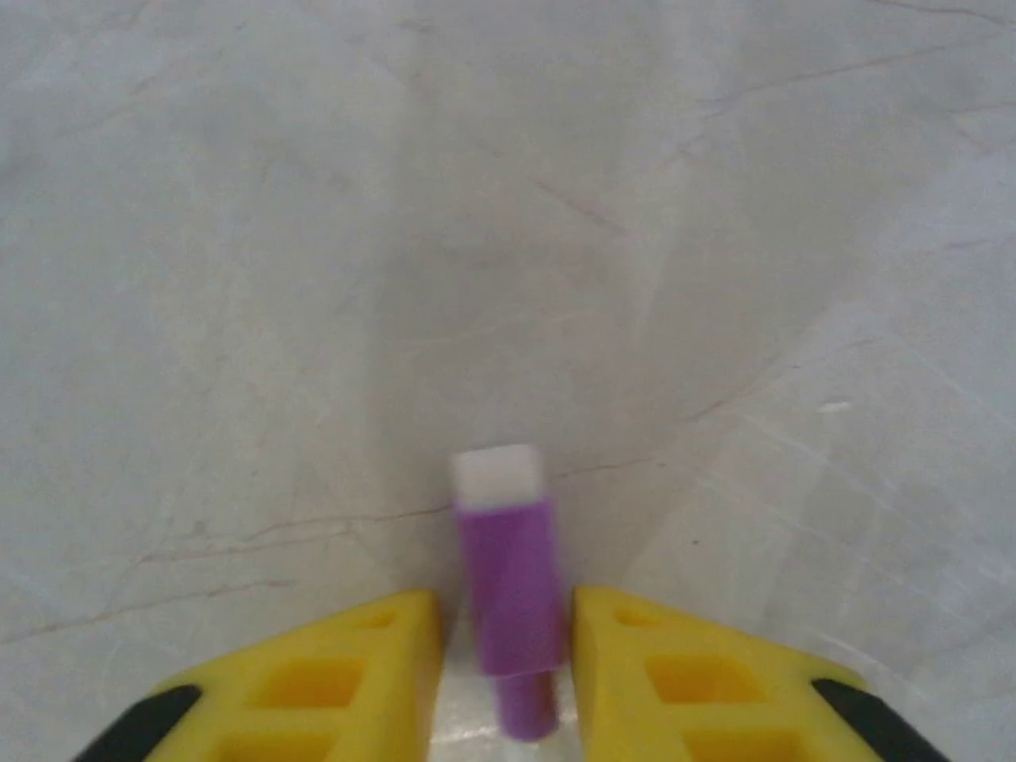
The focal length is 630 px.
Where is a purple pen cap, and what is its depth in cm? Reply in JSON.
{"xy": [508, 556], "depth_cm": 8.6}
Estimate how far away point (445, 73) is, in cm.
8.4
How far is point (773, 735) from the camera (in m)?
0.057
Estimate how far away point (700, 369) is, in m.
0.092
